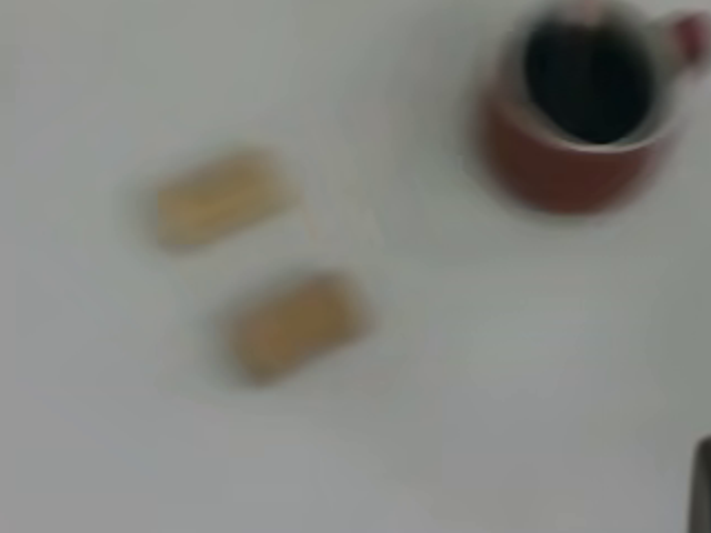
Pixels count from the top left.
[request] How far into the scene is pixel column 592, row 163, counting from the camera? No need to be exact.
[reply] ~62 cm
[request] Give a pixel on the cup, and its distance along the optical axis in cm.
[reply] column 576, row 109, 62 cm
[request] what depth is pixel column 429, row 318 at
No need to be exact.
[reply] ~65 cm
